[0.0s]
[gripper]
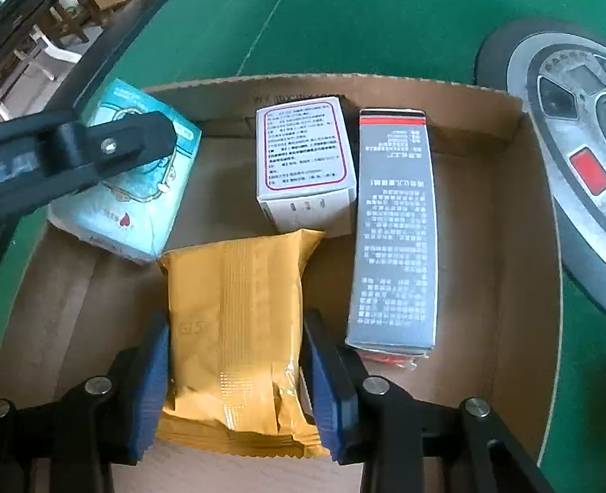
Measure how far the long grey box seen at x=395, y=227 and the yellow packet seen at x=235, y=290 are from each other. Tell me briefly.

About 5.4 cm.

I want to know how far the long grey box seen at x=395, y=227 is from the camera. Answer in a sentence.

That's 11.1 cm.

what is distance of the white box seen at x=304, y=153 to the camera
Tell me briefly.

Close to 12.4 cm.

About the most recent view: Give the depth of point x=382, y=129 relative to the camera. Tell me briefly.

Maybe 12.8 cm.

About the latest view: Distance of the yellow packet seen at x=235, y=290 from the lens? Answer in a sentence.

The camera is 10.7 cm from the yellow packet seen at x=235, y=290.

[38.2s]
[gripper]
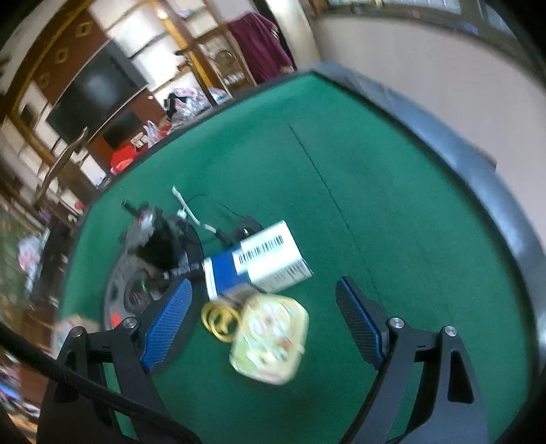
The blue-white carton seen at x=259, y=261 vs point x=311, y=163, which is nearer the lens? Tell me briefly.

The blue-white carton seen at x=259, y=261, it seems.

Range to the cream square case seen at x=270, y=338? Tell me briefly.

Looks like 12.4 cm.

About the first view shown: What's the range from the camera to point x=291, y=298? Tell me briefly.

Looks like 10.4 cm.

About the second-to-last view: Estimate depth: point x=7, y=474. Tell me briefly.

Around 3.9 cm.

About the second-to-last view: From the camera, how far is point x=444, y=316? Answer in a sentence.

It's roughly 12.1 cm from the lens.

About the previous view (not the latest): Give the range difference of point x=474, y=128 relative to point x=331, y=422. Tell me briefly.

Roughly 5.5 cm farther from the camera.

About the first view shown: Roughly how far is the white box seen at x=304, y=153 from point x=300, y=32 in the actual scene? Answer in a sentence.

I get 13.1 cm.

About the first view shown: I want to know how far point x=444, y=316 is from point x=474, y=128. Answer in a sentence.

It comes to 7.6 cm.

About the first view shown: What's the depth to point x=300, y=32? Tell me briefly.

20.1 cm or so.

